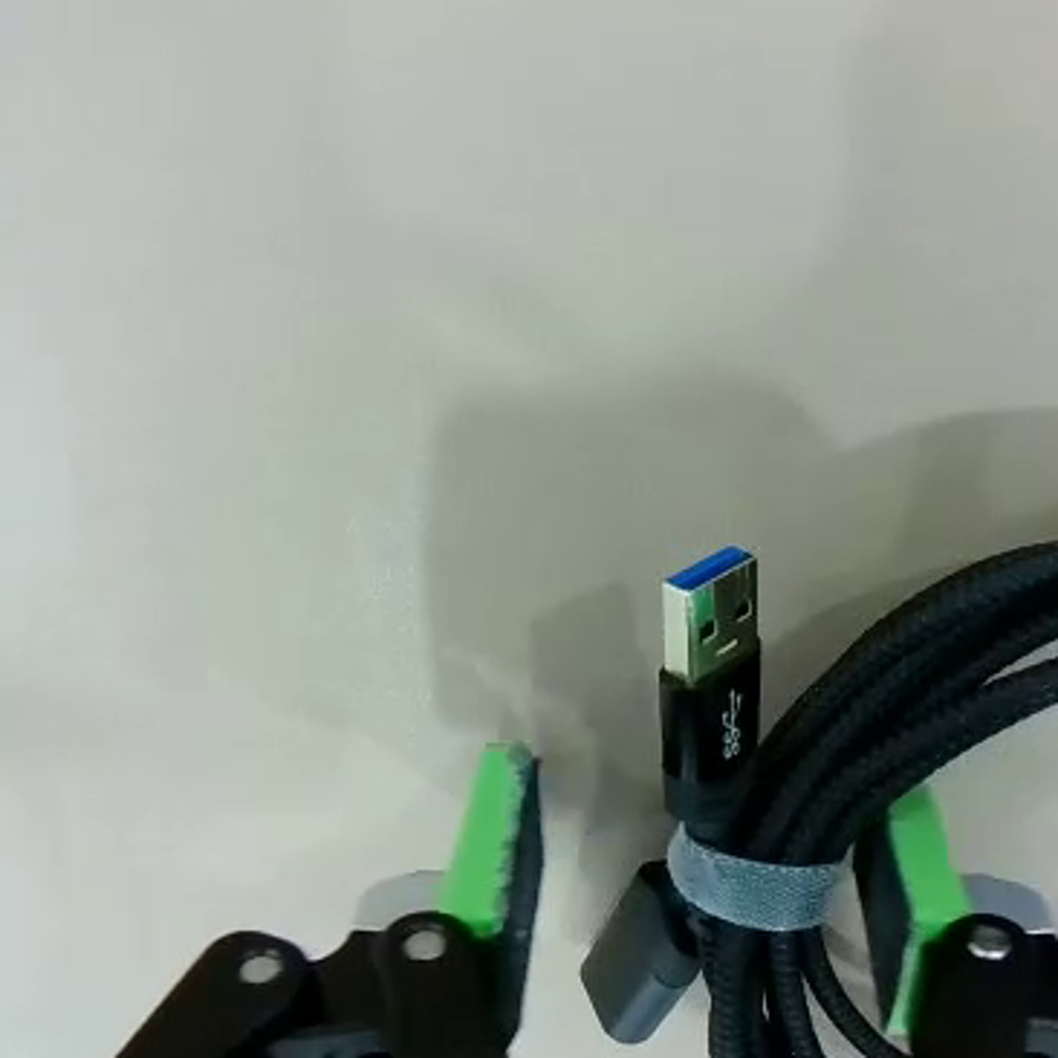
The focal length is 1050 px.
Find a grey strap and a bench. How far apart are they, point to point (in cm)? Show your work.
Grey strap: at (744, 888), depth: about 13.0 cm
Bench: at (180, 238), depth: about 12.9 cm
Gap across the image: about 11.6 cm
Depth gap = 13.0 - 12.9 = 0.1 cm
Straight-line distance = sqrt(gap across the image^2 + depth gap^2) = sqrt(11.6^2 + 0.1^2) = 11.6 cm
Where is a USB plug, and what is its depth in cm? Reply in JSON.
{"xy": [715, 643], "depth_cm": 12.1}
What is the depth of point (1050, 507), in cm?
13.8
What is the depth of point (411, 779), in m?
0.16
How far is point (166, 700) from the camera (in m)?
0.16
